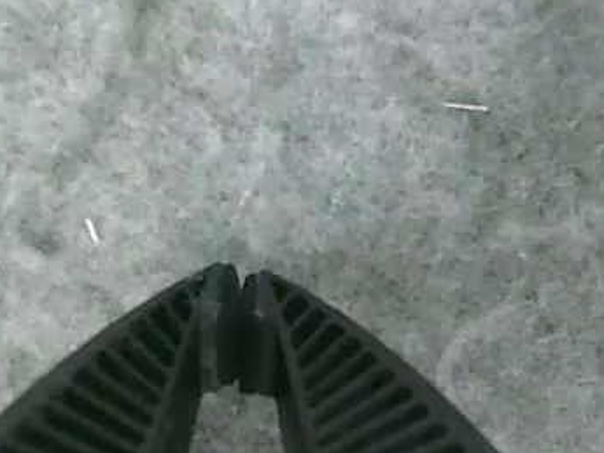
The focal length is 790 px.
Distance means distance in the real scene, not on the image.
Q1. The point at (16,320) and the point at (559,170): distance? No need to be exact.
A1. about 98 millimeters

Q2. In the actual world, the point at (294,236) is how far from the point at (233,104)? No need to be exact.
A2. about 25 millimeters

Q3. What's the as-the-crow-flies distance from the point at (447,361) to the point at (484,236)? No need to be exact.
A3. about 23 millimeters

